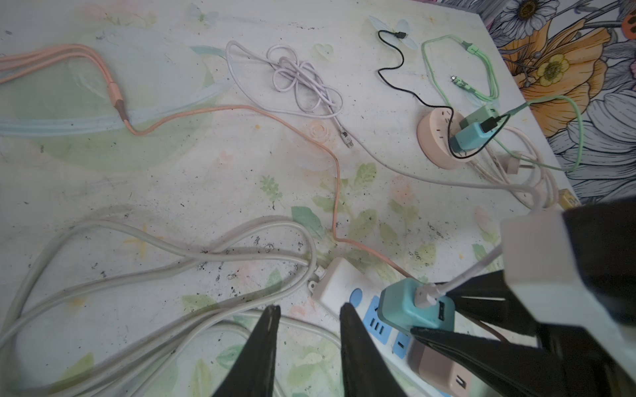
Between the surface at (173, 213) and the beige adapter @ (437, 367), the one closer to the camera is the beige adapter @ (437, 367).
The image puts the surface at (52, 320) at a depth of 18.8cm.
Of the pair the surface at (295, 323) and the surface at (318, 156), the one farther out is the surface at (318, 156).
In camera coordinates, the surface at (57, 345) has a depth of 18.4cm.
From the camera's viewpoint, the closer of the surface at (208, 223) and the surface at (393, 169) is the surface at (208, 223).
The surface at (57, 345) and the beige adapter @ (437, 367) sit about 32.7cm from each other.
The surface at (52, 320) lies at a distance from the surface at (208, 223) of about 13.9cm.
